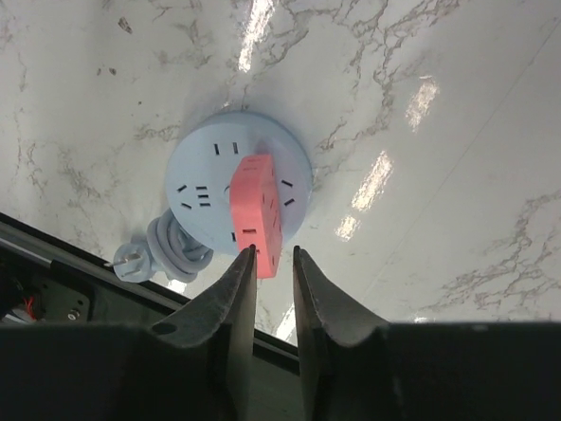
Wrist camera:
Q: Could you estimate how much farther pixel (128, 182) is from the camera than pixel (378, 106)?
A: about 7.0 cm
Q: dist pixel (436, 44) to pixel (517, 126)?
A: about 7.2 cm
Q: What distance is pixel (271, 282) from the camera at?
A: about 32.7 cm
